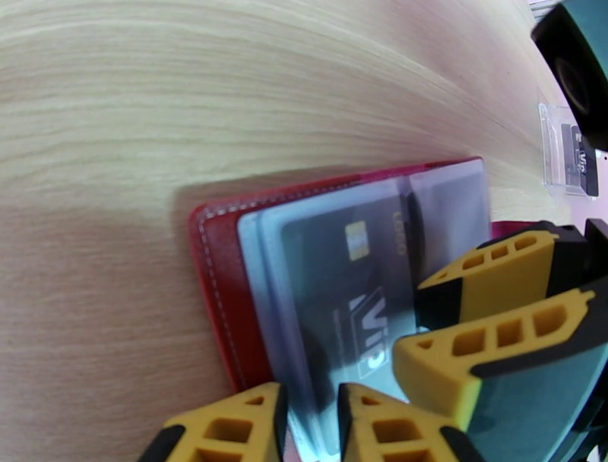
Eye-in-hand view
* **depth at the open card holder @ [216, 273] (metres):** 0.08
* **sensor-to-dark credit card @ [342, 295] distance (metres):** 0.10
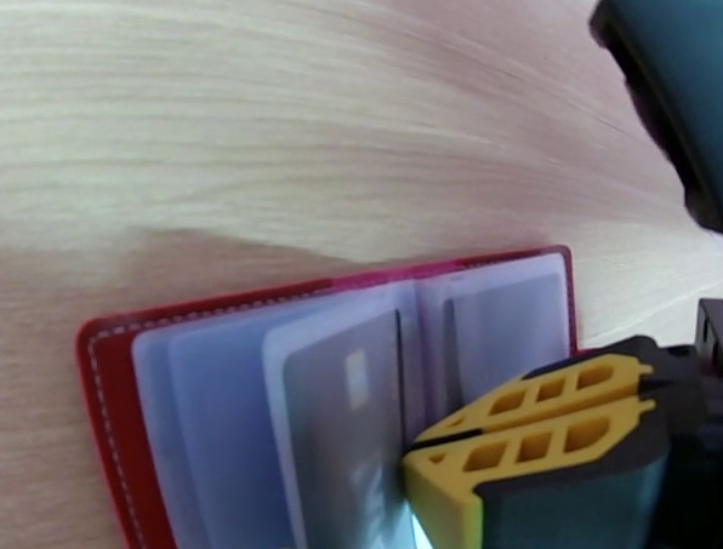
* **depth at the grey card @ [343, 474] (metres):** 0.10
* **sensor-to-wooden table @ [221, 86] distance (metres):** 0.11
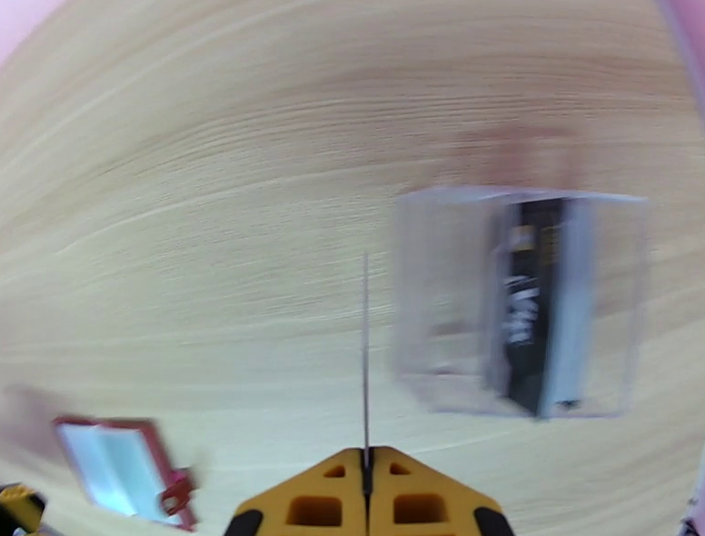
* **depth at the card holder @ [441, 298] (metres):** 0.21
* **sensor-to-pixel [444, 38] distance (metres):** 0.20
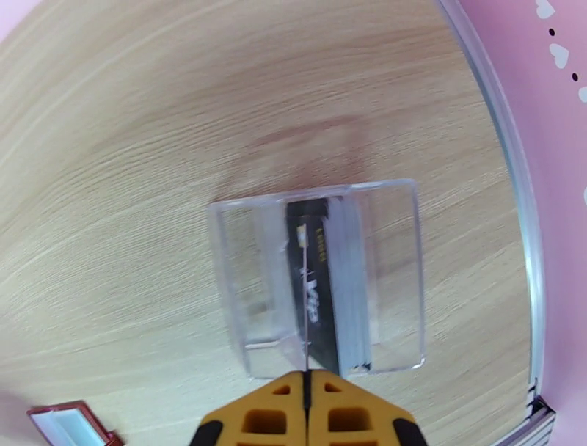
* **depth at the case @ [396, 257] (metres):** 0.21
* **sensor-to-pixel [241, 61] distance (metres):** 0.19
